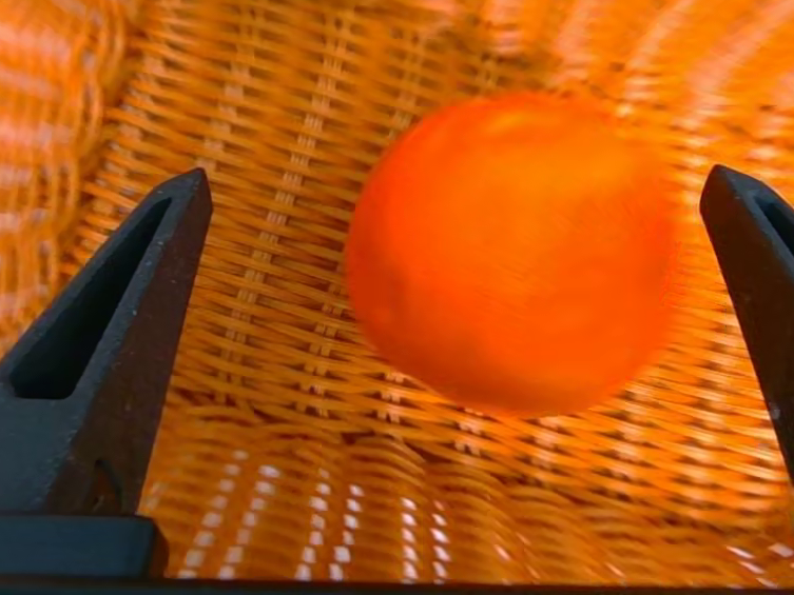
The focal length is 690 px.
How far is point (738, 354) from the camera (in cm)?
20.5
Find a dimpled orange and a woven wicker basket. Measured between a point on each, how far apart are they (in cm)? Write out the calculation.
Dimpled orange: at (512, 235), depth: about 13.5 cm
Woven wicker basket: at (58, 17), depth: about 17.6 cm
Difference across the image: about 12.3 cm
Depth difference = 17.6 - 13.5 = 4.1 cm
Distance = sqrt(difference across the image^2 + depth difference^2) = sqrt(12.3^2 + 4.1^2) = 13.0 cm
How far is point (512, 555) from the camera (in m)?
0.172
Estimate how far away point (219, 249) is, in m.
0.197
